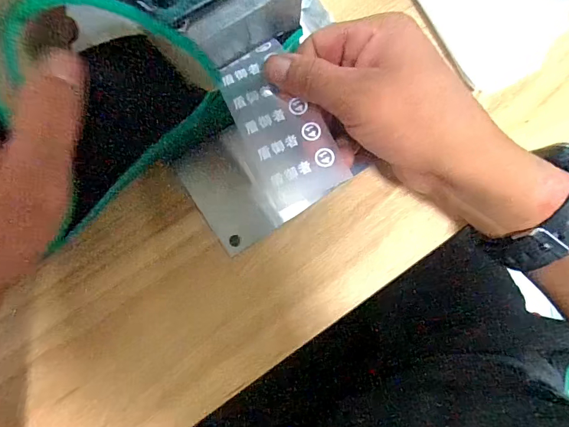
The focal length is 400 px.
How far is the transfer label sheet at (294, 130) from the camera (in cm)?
21.9
